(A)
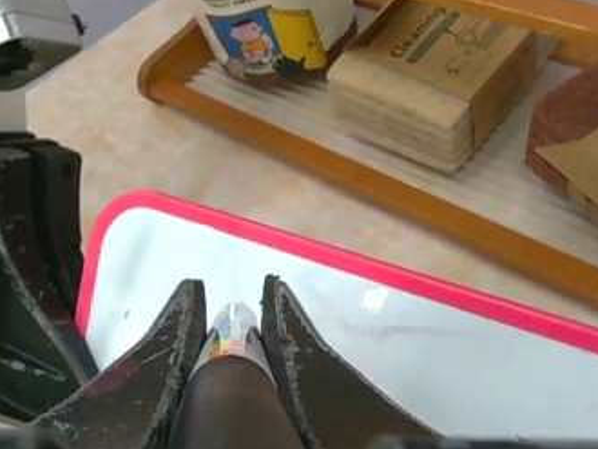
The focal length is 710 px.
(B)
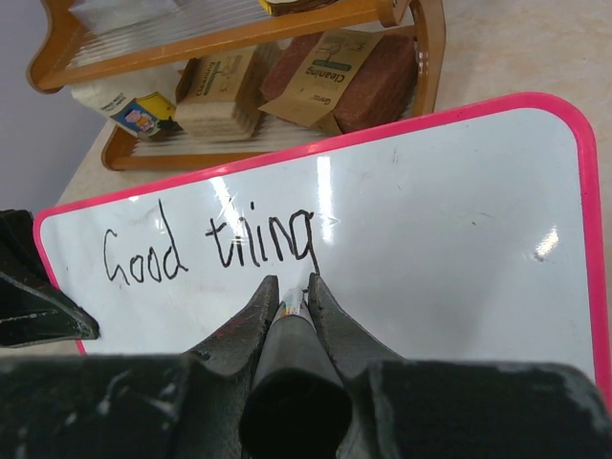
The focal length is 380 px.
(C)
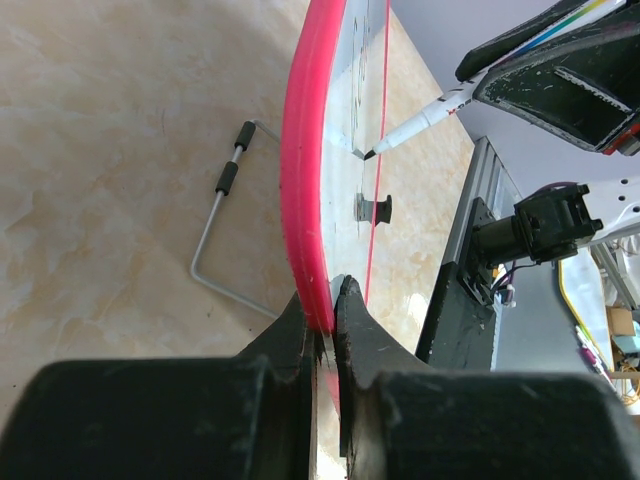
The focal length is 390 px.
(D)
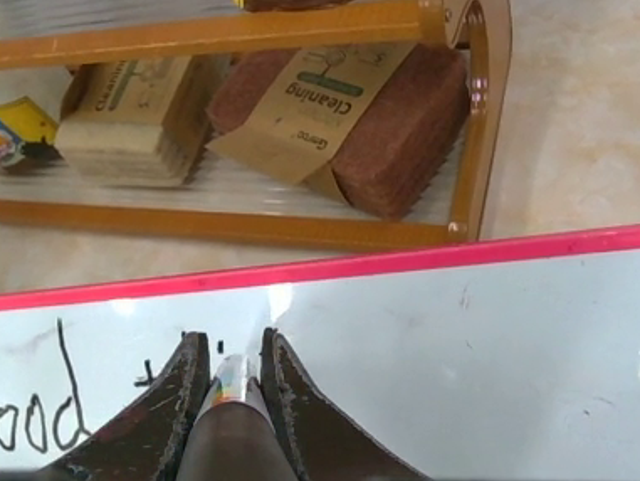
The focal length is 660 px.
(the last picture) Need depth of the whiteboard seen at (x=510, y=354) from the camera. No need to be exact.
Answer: 19 cm.
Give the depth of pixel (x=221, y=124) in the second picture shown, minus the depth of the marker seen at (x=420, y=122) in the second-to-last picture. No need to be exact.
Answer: 27 cm.
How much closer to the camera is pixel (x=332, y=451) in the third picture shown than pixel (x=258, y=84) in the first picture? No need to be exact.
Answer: 27 cm.
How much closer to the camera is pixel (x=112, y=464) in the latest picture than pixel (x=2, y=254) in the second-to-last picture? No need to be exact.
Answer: 10 cm.
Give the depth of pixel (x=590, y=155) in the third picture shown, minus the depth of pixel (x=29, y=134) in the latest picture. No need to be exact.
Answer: 19 cm.
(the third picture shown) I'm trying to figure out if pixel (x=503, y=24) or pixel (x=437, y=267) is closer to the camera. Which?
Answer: Pixel (x=437, y=267).
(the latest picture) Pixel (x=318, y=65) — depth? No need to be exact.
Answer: 43 cm.
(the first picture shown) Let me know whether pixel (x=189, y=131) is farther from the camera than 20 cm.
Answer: Yep.
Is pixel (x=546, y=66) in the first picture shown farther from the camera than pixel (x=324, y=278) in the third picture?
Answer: Yep.
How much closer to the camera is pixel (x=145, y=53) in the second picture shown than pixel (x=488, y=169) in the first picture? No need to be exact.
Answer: 8 cm.
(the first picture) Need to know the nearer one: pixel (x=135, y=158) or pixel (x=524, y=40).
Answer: Pixel (x=524, y=40).
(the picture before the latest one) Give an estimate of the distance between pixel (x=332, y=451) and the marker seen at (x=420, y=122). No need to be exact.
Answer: 24 cm.
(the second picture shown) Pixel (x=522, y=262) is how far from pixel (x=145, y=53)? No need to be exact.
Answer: 40 cm.
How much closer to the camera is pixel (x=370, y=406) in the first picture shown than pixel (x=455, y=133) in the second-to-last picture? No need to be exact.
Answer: 60 cm.
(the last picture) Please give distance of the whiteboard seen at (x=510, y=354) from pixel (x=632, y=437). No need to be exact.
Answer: 4 cm.
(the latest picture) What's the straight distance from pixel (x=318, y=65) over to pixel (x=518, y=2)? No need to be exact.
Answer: 18 cm.
